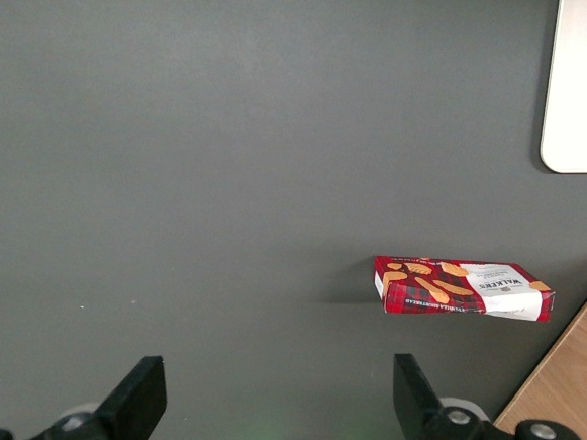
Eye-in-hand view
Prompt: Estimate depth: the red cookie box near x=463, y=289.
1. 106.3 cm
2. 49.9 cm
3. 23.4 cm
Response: 2.

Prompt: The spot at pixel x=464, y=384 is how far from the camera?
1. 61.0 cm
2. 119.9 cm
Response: 1.

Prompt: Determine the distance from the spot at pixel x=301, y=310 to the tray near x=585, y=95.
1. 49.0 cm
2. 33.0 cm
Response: 1.

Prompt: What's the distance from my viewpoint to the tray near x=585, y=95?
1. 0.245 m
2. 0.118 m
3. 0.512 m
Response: 3.

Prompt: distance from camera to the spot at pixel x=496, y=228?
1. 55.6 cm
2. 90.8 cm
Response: 1.

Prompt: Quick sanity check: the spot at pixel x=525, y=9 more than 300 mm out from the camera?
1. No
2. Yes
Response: 2.

